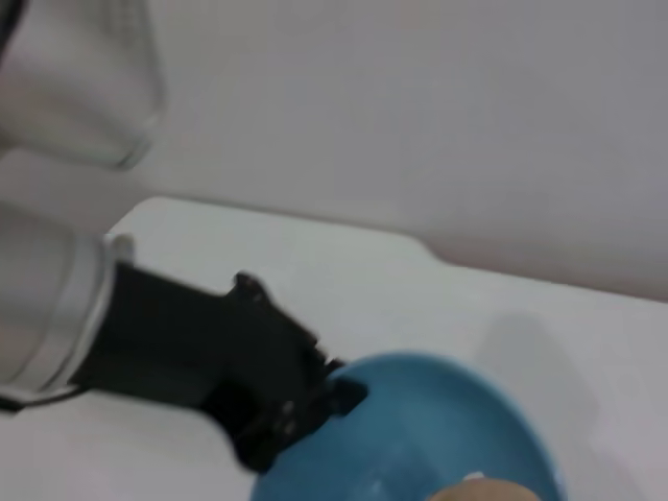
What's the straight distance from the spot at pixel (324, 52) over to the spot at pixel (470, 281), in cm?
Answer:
It's about 20.7 centimetres.
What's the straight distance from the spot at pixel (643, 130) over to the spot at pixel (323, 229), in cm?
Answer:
It's about 30.0 centimetres.
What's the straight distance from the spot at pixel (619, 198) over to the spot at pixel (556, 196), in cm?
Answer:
It's about 4.1 centimetres.
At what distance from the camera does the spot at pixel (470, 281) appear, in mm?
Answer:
About 500 millimetres from the camera.
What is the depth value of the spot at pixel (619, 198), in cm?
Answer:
Around 42.8 centimetres.
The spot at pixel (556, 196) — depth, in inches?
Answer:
It's roughly 17.8 inches from the lens.
